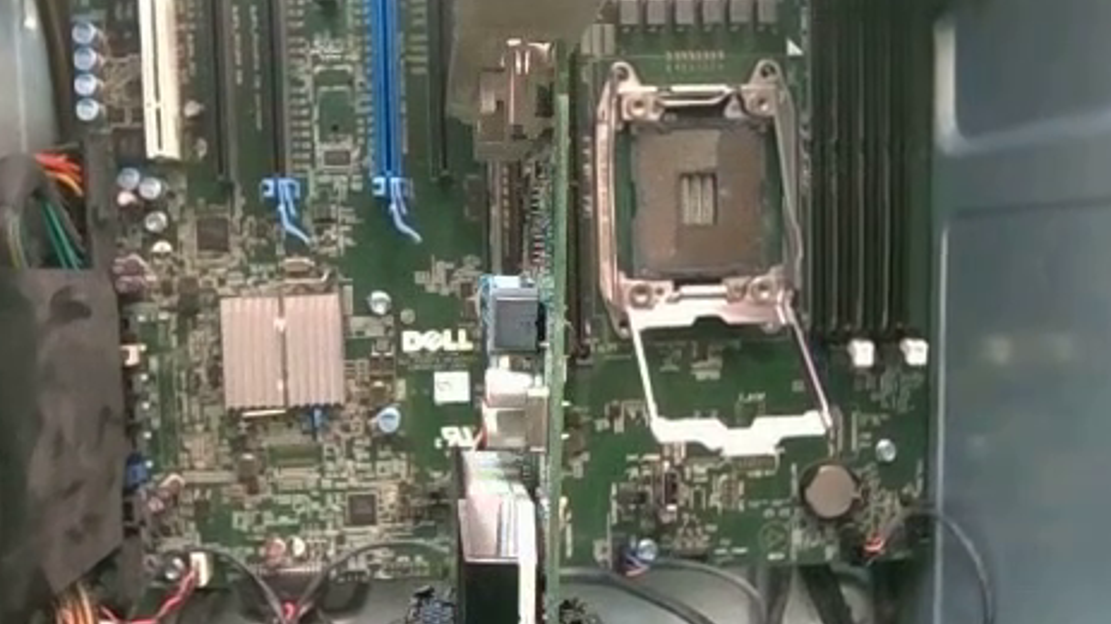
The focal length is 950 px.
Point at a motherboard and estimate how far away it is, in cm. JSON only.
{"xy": [332, 260], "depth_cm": 35.5}
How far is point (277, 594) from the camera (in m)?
0.362
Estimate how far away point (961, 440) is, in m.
0.349
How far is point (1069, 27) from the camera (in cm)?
28.5
